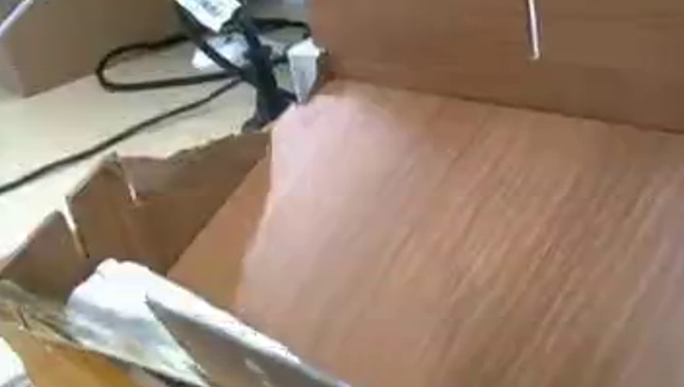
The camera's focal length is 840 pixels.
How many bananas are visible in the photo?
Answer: None
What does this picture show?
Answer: It shows a close, slightly blurry view of a brown, wood-grained surface with torn-looking brown edges, beside black cables on a pale surface.
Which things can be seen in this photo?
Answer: Brown wood-grained panels, torn-looking brown edges, black cables, a pale surface
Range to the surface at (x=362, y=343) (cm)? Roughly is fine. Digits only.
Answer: 24
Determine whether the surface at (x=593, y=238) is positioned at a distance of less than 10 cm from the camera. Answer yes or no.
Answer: no
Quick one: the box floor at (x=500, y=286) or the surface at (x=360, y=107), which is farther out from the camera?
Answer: surface at (x=360, y=107)
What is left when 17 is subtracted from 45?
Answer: Subtracting 17 from 45 leaves 28.
